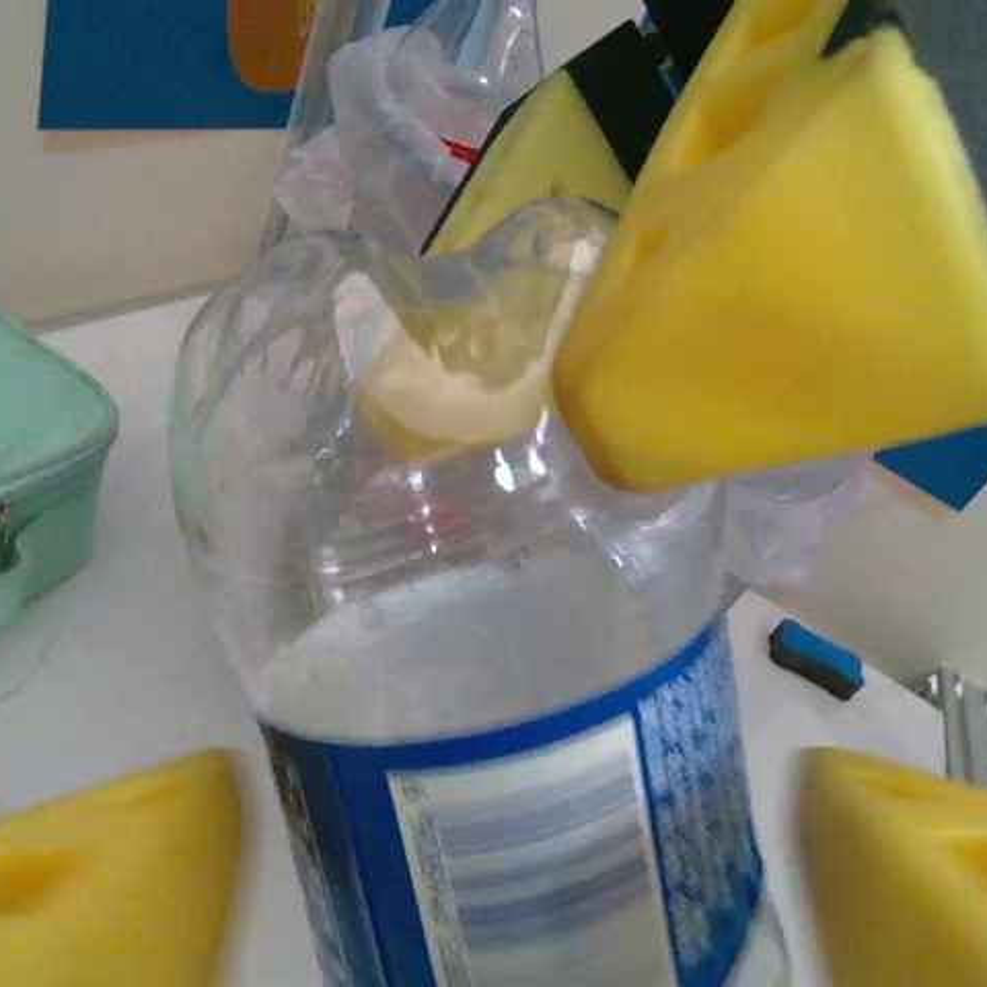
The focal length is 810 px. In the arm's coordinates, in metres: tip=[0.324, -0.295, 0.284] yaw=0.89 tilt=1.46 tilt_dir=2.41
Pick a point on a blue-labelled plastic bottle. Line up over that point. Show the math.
Blue-labelled plastic bottle: pixel (525, 679)
Going straight down, the gripper lands at: (518, 793)
Gap right in the image: about -0.008 m
Gap up in the image: about -0.004 m
Image right, in the arm's axes = (cos(yaw), sin(yaw)) = (cos(0.89), sin(0.89)) = (0.629, 0.777)
Image up, in the arm's axes = (-sin(yaw), cos(yaw)) = (-0.777, 0.629)
Move = gap right * image right + gap up * image up = -0.008 * (0.629, 0.777) + (-0.004) * (-0.777, 0.629) = (-0.002, -0.009) m
Target = tip + move = (0.324, -0.295) + (-0.002, -0.009) = (0.322, -0.304) m
Length of the move = sqrt((-0.002)^2 + (-0.009)^2) = 0.009 m
Lined up already (within 0.02 m)? 0.009 < 0.02, so yes
